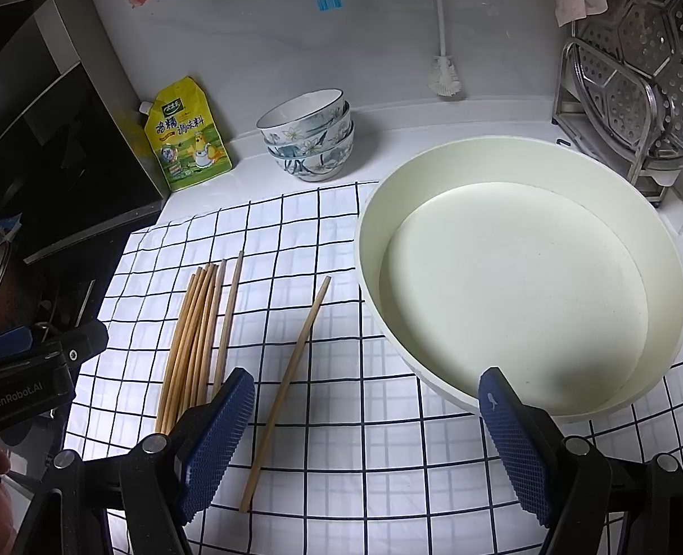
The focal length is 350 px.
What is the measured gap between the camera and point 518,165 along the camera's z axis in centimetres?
33.3

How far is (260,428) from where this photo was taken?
276mm

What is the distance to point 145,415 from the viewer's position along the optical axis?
0.305 meters

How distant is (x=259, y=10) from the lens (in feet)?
1.203

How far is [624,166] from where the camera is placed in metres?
0.330

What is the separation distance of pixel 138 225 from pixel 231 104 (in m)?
0.258

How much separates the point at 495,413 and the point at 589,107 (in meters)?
0.481

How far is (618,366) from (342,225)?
32.3 centimetres

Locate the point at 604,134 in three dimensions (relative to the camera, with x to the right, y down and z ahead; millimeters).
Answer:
(345, -198, 332)

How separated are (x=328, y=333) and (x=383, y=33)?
0.409 m

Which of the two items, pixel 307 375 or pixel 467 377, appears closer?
pixel 467 377

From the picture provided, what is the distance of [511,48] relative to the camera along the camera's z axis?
0.388m

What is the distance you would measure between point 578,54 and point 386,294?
0.452m

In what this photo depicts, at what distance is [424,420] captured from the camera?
25.3 cm

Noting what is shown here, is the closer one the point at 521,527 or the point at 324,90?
the point at 521,527

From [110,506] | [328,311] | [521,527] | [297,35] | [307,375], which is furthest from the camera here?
[297,35]

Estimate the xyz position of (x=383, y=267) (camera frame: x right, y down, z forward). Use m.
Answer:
(0.039, -0.009, 0.321)

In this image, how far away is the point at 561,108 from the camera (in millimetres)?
435

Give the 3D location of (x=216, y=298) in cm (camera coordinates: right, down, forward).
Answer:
(-14.1, 2.3, 37.3)

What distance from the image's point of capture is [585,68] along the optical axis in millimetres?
329

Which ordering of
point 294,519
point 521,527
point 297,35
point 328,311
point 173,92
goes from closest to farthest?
point 521,527, point 294,519, point 328,311, point 297,35, point 173,92

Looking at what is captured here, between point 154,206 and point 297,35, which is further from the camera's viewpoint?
point 154,206

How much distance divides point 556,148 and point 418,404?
0.967ft
